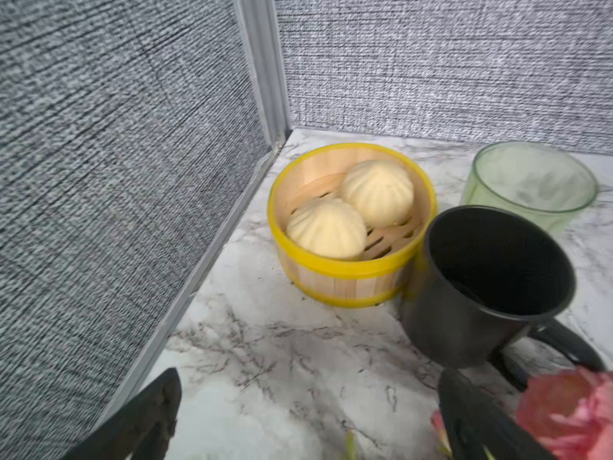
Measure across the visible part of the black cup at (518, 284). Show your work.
Actual size ≈ 9.8 cm
Edges: (493, 365), (537, 227)
Size in the image = √((537 - 493)² + (365 - 227)²) = 145 px
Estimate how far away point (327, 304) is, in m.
0.25
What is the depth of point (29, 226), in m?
0.19
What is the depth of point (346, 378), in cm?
20.9
